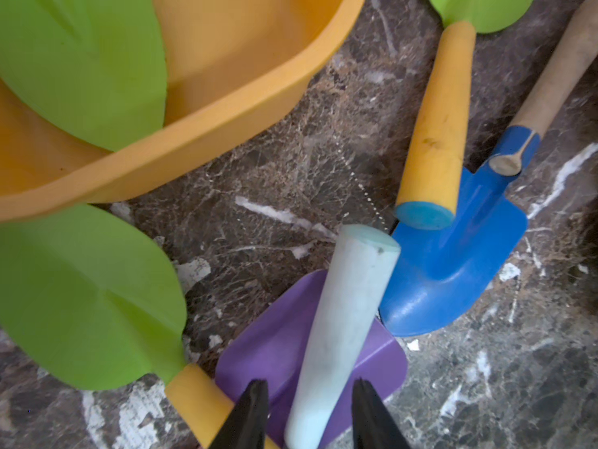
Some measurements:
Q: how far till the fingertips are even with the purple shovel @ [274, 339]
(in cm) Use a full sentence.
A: Along where the gripper points, the separation between its tips and the purple shovel @ [274, 339] is 3.5 cm.
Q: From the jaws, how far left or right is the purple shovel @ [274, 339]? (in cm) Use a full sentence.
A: Relative to the jaws, the side-to-side position of the purple shovel @ [274, 339] is 1.7 cm to the left.
